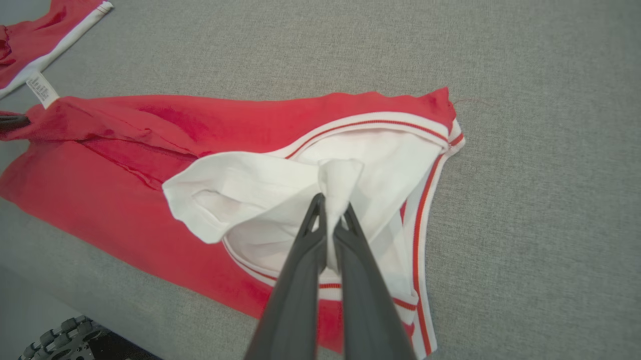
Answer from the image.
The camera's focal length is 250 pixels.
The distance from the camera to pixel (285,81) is 22.2 cm.
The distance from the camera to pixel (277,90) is 22.1 cm.
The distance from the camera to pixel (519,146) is 17.3 cm.
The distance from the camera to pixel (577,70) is 18.3 cm.
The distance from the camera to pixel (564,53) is 18.9 cm.
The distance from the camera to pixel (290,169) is 11.7 cm.
